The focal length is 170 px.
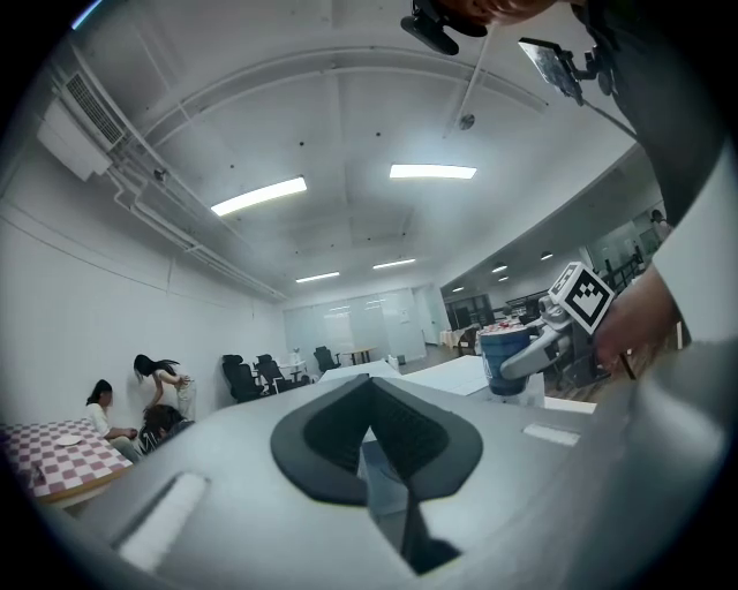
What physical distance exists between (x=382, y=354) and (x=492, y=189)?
535.7 cm

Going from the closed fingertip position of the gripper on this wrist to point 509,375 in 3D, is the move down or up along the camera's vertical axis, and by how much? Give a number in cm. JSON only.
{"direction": "down", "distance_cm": 5.3}

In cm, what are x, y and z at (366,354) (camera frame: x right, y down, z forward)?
(-9.8, 183.1, 499.6)

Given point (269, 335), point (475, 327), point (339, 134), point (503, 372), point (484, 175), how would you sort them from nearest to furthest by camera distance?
point (503, 372)
point (339, 134)
point (484, 175)
point (475, 327)
point (269, 335)

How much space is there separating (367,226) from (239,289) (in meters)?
3.730

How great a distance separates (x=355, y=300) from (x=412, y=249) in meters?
2.773

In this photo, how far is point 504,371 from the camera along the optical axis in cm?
18.3

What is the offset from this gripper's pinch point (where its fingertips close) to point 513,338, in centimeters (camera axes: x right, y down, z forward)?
(18.5, 0.8, 8.0)

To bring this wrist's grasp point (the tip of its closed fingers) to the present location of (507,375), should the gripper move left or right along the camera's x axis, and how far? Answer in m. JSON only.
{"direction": "right", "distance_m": 0.171}

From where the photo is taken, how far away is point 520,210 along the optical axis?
2.411 meters

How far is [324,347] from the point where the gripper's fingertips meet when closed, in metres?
5.790

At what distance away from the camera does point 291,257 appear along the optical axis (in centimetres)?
516.2

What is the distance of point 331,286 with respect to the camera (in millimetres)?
6039

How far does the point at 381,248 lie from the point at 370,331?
9.435 feet

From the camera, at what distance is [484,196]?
3043 millimetres

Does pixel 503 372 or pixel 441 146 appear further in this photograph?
pixel 441 146

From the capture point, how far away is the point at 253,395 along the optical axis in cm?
228.0

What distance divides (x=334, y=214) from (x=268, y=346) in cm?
410.8

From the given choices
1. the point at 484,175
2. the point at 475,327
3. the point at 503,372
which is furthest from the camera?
the point at 475,327

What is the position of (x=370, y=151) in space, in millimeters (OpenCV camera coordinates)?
(21, -2273, 2342)

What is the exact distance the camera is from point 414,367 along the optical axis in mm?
4728

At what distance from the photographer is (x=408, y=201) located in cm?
372.6

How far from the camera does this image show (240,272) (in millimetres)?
3206

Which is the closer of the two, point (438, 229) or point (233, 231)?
point (233, 231)

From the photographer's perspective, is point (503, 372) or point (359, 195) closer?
point (503, 372)

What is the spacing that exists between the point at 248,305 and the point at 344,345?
3.135m

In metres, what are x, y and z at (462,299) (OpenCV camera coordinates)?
(3.060, 0.203, 5.297)
